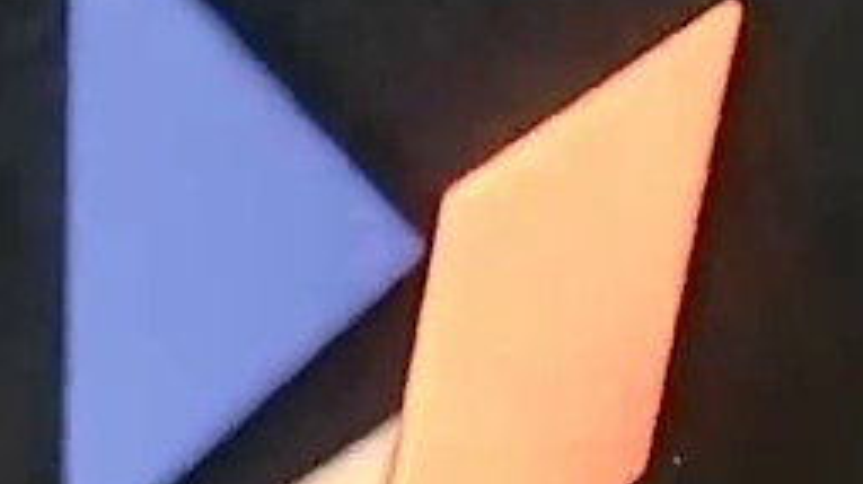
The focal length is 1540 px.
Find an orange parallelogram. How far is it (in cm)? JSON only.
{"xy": [553, 326], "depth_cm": 15.3}
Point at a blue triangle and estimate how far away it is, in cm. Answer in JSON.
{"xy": [197, 221], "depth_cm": 14.1}
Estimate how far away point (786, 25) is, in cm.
15.4
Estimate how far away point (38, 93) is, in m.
0.146
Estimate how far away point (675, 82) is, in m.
0.151
